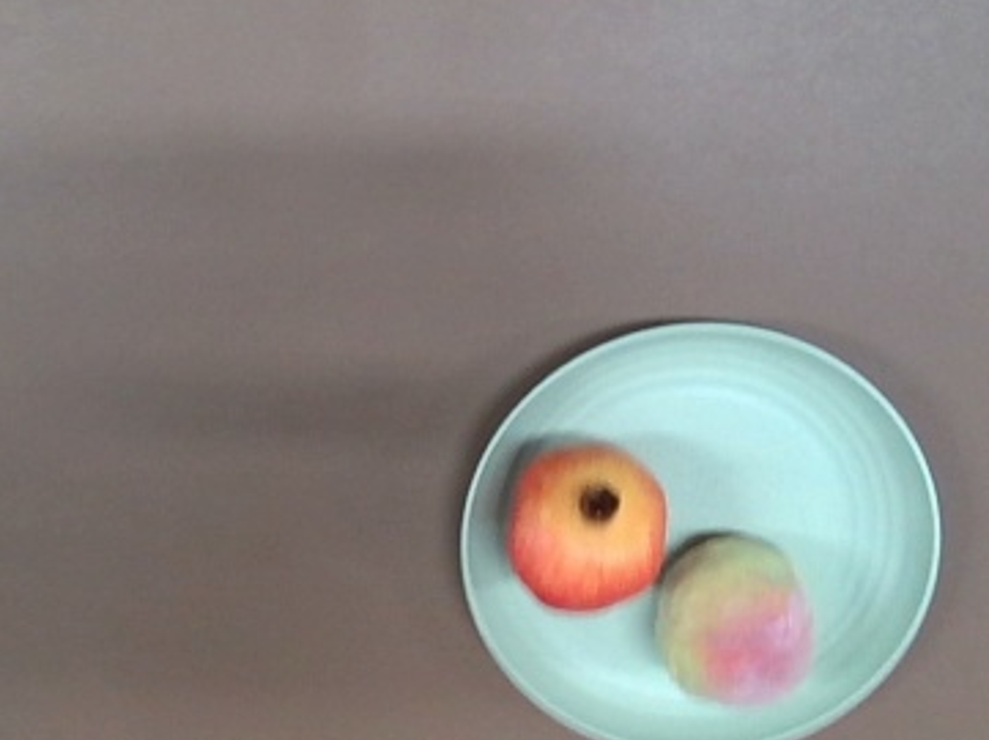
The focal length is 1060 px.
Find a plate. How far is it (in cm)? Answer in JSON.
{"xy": [768, 439], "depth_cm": 50.6}
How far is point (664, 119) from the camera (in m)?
0.471
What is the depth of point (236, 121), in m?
0.491
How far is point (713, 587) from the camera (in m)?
0.483
